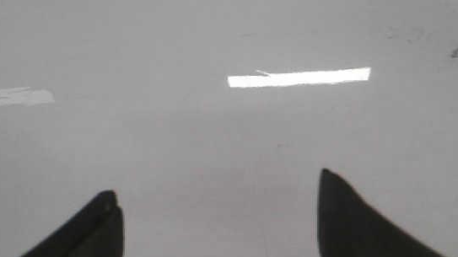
the glossy pale grey whiteboard @ [121, 17] offset above or below gripper aim (wrist camera): Up 1.1 centimeters.
the glossy pale grey whiteboard @ [121, 17] side relative to gripper (left/right): Left.
the glossy pale grey whiteboard @ [121, 17] depth along approach from the gripper tips: 28.7 centimeters.
